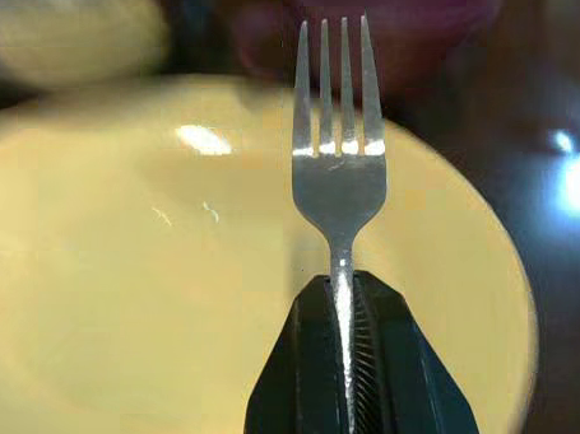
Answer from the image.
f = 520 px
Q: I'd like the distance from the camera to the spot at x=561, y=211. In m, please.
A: 0.226 meters
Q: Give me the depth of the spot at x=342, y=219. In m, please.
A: 0.116 meters
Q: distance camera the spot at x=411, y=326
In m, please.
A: 0.084 meters
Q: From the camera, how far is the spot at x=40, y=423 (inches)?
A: 5.7 inches
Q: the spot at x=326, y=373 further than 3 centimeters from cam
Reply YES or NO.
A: YES
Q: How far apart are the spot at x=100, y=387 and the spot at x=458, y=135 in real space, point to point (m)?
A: 0.199 meters
